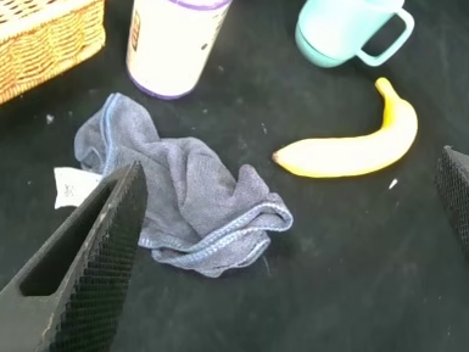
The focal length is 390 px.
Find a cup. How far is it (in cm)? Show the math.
Pixel: (338, 38)
Edge pixels: (300, 15), (409, 15)
Size in pixels = 409 − 300 = 109 px
Real size ≈ 10.4 cm
Distance from the camera = focal length × real size / size in pixels = 390 × 10.4 / 109 = 37.2 cm
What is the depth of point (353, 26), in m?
0.367
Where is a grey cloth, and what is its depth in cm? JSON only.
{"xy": [213, 212], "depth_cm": 25.6}
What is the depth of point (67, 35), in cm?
28.8
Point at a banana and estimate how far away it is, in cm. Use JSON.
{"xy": [352, 156], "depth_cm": 35.7}
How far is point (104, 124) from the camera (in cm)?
27.4
